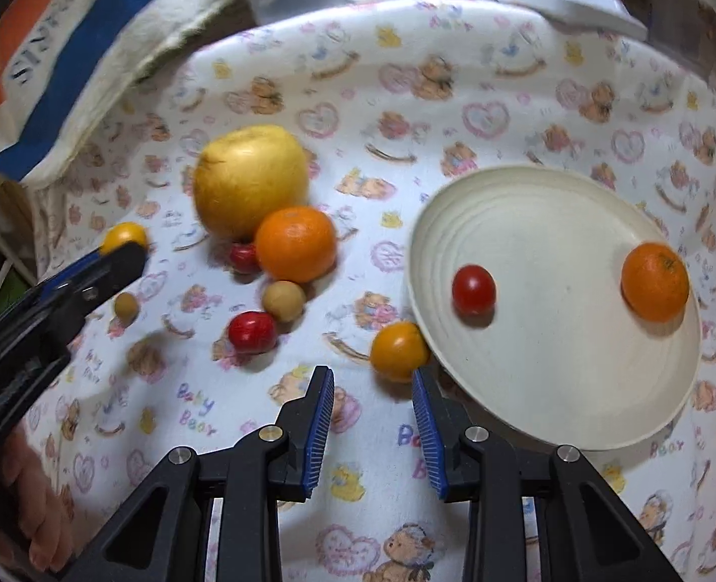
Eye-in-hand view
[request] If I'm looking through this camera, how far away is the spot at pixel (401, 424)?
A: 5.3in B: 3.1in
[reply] A
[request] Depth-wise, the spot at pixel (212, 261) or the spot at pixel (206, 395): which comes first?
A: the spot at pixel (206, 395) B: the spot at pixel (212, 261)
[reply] A
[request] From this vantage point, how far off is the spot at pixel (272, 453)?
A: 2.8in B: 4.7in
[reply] A
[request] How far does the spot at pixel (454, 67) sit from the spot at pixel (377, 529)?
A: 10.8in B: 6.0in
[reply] A
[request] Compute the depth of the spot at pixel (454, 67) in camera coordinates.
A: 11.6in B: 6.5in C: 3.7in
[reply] B
